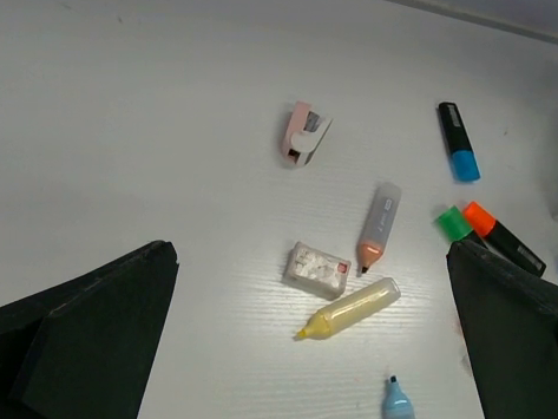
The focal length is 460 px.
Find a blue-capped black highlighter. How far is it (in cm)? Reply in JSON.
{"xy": [458, 142], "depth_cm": 52.4}
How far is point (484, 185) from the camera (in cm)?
52.6
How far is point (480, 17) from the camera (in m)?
0.702
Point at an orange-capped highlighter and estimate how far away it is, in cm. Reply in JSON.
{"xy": [488, 228], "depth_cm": 48.2}
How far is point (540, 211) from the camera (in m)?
0.535
